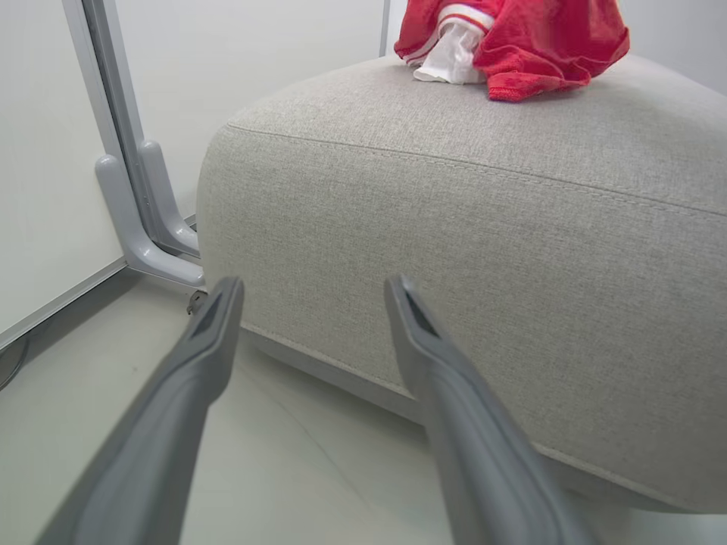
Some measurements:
Which is farther from the spot the photo was taken from, the surface at <708, 498> or the surface at <299, 456>? The surface at <299, 456>
If I'm looking through this camera, how far away is the jersey seen at <521, 45>? Roughly is fine. 30 cm
How far is the surface at <329, 141> from where the picture was taken? Roughly is fine. 29 cm
What's the z-distance of the surface at <716, 327> from the camera? Roughly is fine. 23 cm
how far apart the jersey seen at <521, 45> and the surface at <311, 356>
Roughly is fine. 33 cm
Let me know the depth of the surface at <311, 356>. Roughly is fine. 38 cm
